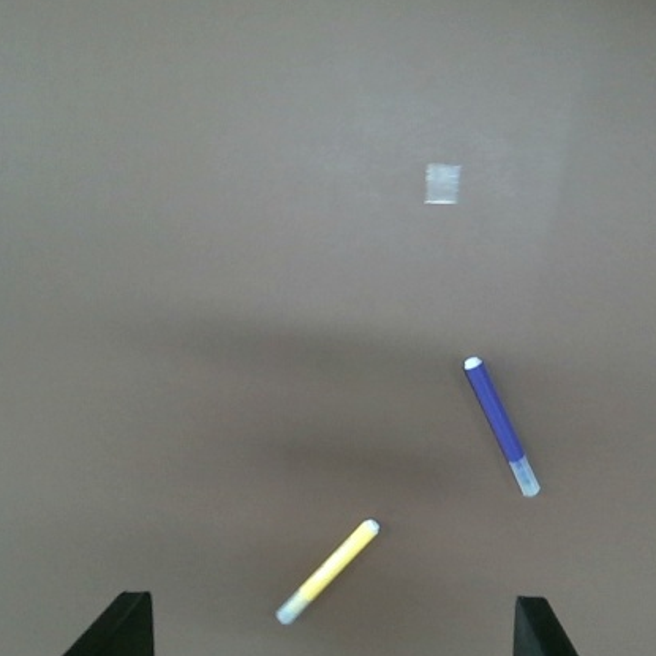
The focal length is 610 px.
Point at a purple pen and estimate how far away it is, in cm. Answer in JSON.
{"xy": [498, 426], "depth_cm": 51.5}
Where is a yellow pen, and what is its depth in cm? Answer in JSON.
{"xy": [331, 571], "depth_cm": 55.8}
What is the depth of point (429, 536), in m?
0.553
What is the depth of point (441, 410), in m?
0.526
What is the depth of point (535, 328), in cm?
50.7
